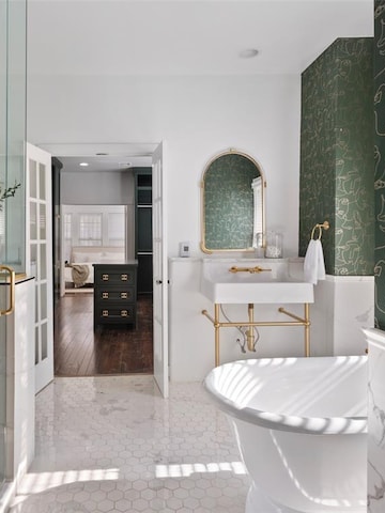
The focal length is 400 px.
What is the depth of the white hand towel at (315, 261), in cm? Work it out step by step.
Edges: (311, 239), (315, 284)
Real size ~ 32.9 cm
Size in pixels = sqrt((315 - 311)**2 + (284 - 239)**2) = 45 px
Distance from the camera = focal length * real size / size in pixels = 400 * 32.9 / 45 = 292.4 cm
